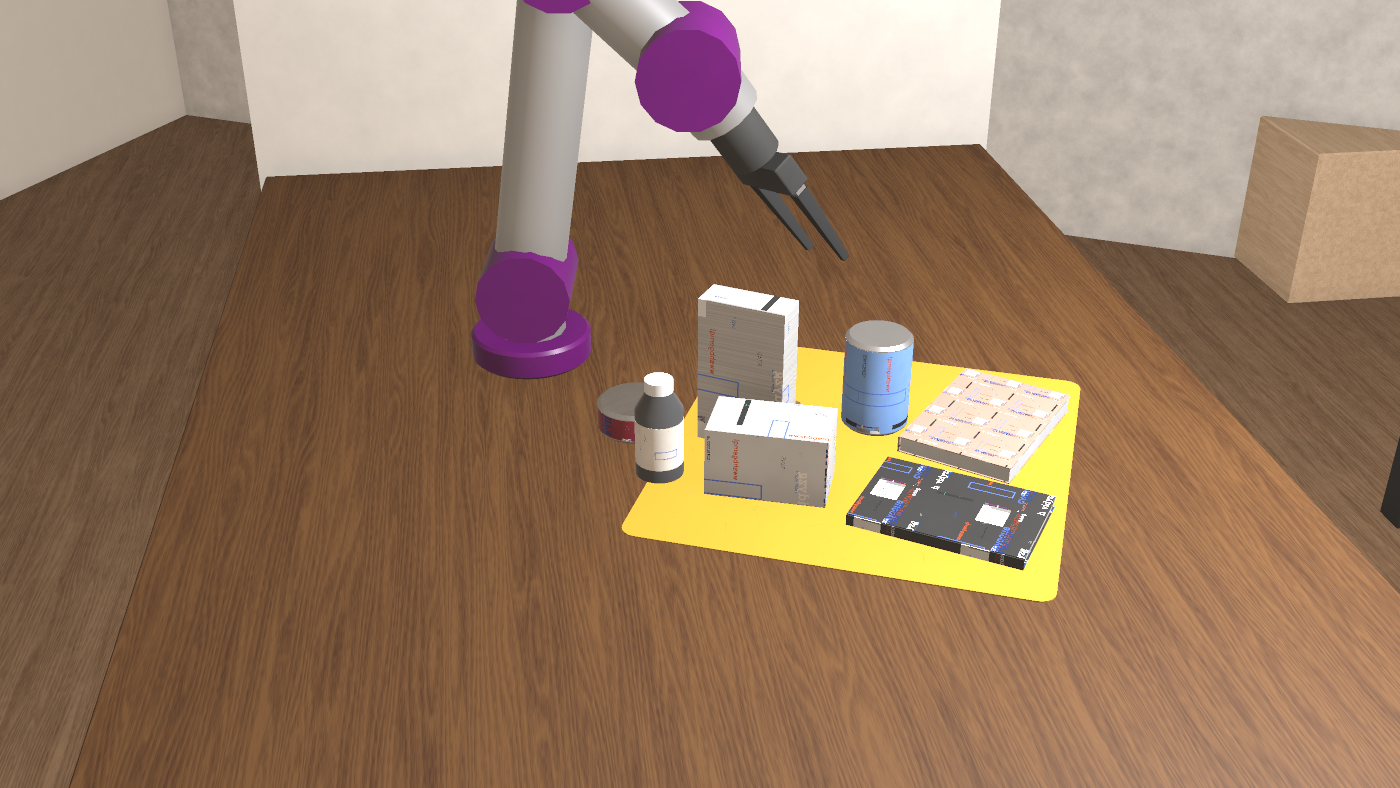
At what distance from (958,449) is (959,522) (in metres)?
0.132

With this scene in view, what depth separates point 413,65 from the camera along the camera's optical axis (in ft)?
7.562

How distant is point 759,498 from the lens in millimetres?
1522

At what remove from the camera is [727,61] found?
4.995ft

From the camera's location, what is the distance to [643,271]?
203.4 cm

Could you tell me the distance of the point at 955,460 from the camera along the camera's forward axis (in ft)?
5.178

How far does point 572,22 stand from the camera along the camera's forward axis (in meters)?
1.587

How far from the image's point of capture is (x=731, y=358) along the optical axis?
5.153ft

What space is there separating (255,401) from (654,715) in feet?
2.352

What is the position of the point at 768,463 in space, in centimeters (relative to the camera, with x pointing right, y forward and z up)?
(6.9, 150.0, -7.0)

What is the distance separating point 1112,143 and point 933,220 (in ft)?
6.161

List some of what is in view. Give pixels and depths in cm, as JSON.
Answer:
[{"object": "bottle", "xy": [659, 431], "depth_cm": 152.1}, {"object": "can", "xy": [877, 377], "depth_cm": 160.0}]

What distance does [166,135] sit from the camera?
474.7 centimetres

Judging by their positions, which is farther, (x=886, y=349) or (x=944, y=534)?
(x=886, y=349)

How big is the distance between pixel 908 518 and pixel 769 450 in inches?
6.04

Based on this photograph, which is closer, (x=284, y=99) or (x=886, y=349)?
(x=886, y=349)

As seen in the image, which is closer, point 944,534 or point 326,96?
point 944,534

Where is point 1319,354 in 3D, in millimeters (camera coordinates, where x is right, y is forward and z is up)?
(1424, 3415, 91)
